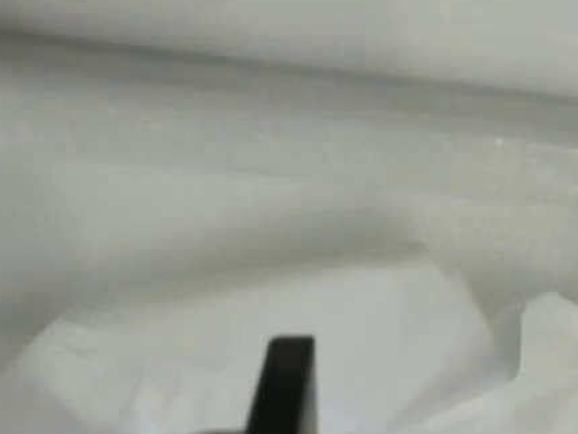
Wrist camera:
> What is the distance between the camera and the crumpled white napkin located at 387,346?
About 324 mm
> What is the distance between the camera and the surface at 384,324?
About 320 mm
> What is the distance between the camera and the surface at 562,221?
About 301 mm
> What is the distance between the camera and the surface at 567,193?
About 273 mm
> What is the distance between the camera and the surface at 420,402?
About 335 mm
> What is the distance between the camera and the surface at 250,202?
About 284 mm
